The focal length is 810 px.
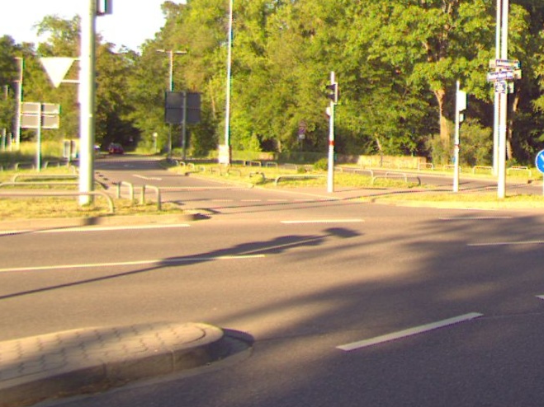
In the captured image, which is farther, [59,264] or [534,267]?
[59,264]

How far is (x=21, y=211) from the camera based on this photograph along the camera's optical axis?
43.4ft

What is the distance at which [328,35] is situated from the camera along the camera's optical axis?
202 ft

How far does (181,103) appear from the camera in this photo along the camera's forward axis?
195 feet

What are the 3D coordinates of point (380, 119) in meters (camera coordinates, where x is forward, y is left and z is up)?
(60.84, -8.15, 6.05)

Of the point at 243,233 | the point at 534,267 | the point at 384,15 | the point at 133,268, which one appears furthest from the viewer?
the point at 384,15

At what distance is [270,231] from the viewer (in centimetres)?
1135

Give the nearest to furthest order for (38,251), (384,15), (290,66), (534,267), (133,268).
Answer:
(534,267) < (133,268) < (38,251) < (384,15) < (290,66)

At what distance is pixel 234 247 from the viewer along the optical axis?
9.79 meters

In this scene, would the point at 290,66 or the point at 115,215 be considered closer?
the point at 115,215

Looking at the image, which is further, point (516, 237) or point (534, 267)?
point (516, 237)

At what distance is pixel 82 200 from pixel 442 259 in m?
7.80

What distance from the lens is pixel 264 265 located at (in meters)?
8.57

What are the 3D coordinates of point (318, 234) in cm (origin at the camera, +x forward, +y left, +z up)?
(1098, -63, -39)

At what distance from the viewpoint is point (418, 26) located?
5093cm

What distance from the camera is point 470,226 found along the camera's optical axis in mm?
11590

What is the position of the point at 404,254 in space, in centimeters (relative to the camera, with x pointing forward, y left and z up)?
(919, -150, -56)

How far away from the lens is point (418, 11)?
50.0m

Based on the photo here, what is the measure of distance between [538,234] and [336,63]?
50.0 meters

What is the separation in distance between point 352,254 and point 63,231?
4384mm

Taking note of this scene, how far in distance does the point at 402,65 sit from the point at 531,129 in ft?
59.2

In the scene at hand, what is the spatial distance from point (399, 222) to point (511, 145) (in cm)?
5957

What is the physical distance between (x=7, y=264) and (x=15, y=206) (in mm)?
4938
